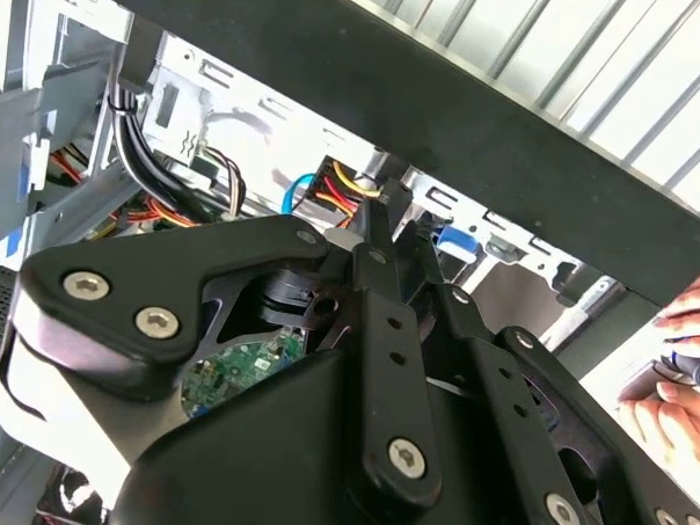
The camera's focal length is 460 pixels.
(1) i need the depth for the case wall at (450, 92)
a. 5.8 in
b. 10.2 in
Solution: a
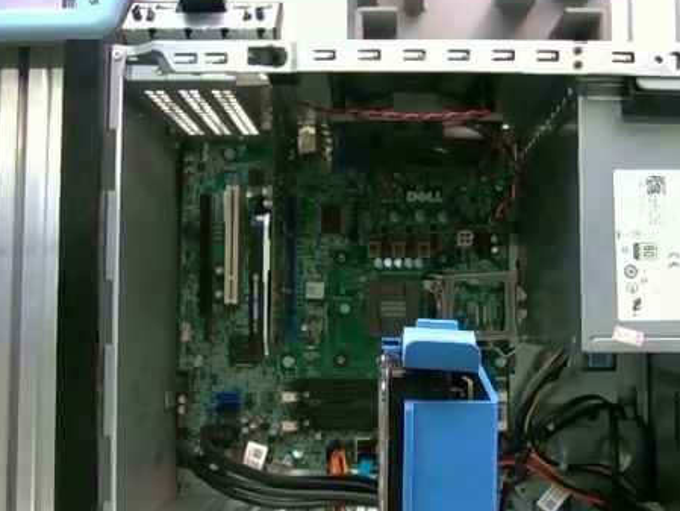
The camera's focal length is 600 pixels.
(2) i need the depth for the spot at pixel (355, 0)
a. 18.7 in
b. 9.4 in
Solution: a
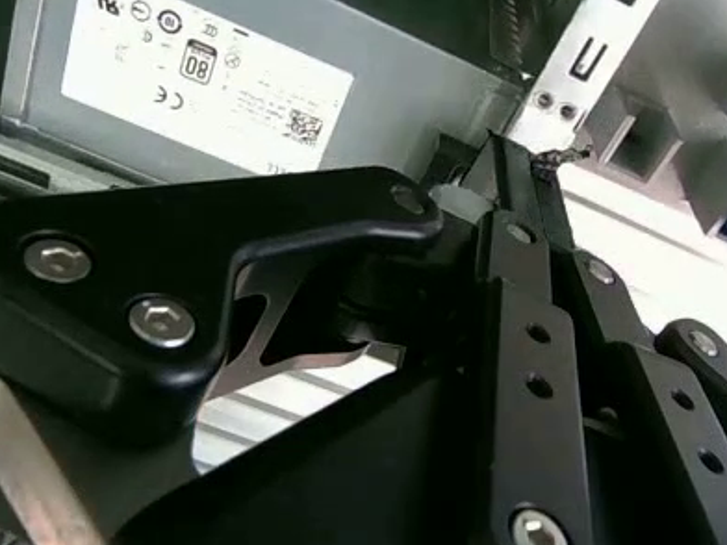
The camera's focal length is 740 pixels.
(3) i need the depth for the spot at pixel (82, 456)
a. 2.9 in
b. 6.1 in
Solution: a
